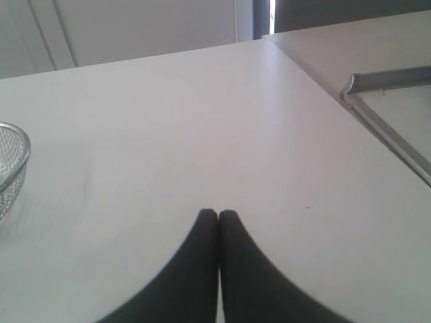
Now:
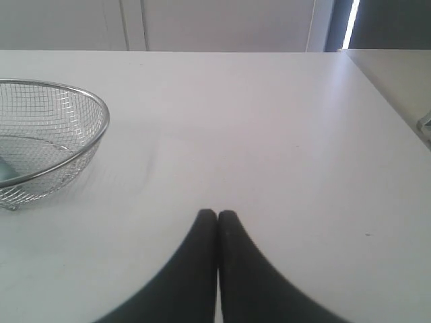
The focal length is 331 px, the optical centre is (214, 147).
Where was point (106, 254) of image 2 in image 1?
[49, 288]
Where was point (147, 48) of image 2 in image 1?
[76, 64]
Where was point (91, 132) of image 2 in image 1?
[15, 164]
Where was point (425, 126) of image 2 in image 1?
[347, 95]
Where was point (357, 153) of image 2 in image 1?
[290, 132]
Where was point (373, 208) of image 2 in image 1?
[309, 182]
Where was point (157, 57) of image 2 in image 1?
[83, 72]
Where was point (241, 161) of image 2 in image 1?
[181, 163]
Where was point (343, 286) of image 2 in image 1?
[290, 263]
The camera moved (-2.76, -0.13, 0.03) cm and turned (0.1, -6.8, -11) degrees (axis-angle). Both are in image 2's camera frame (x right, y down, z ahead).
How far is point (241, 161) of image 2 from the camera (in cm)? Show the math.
Same point in image 1: (181, 163)
Lens distortion: small
With the camera's turn undone = (181, 163) rotated by (-0.1, 6.8, 11) degrees = (218, 161)
Disparity in x = 218 − 241 = -23 px
Pixels from centre = 218 − 214 = 4 px
Depth = (focal length × move right − pixels from centre × move ahead) / disparity = (331 × (-2.76) − 4 × 0.03) / (-23) = (-913.56 − 0.12) / (-23) = -913.68 / (-23) = 39.7 cm
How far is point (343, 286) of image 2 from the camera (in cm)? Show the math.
Same point in image 1: (290, 263)
Lens distortion: small
With the camera's turn undone = (290, 263) rotated by (-0.1, 6.8, 11) degrees = (308, 284)
Disparity in x = 308 − 343 = -35 px
Pixels from centre = 308 − 214 = 94 px
Depth = (focal length × move right − pixels from centre × move ahead) / disparity = (331 × (-2.76) − 94 × 0.03) / (-35) = (-913.56 − 2.82) / (-35) = -916.38 / (-35) = 26.2 cm
